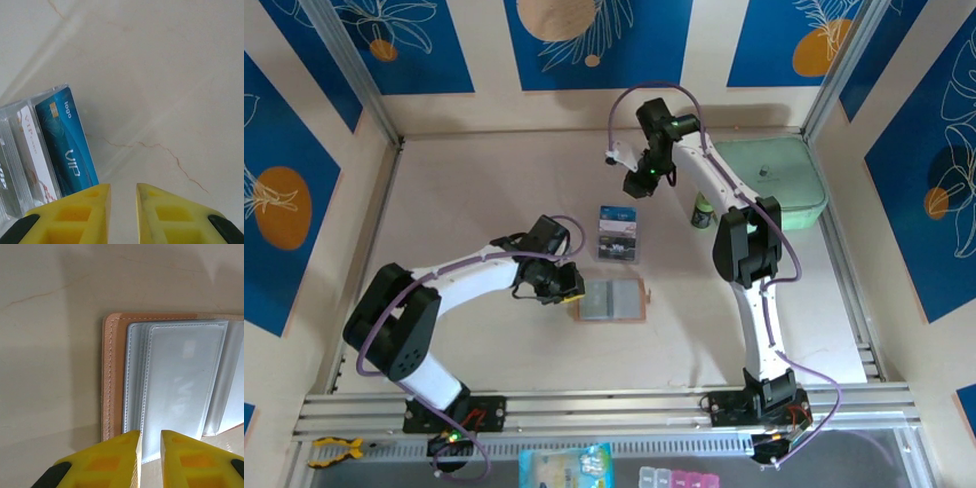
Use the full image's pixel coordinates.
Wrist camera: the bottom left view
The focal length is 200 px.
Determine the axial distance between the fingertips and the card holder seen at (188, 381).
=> That'd be 4.2 centimeters.
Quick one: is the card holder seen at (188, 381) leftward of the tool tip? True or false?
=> False.
